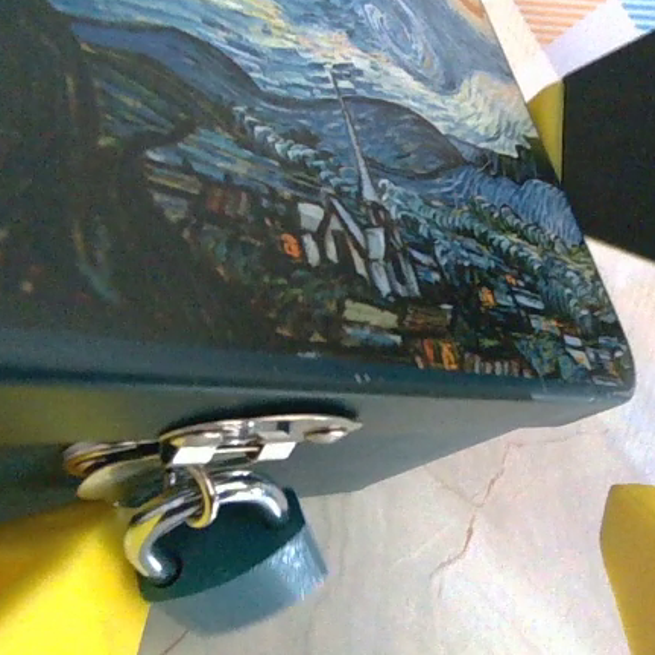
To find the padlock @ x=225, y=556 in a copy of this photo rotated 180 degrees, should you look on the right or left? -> Right.
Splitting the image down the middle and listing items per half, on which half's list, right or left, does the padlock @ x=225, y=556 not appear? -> Right.
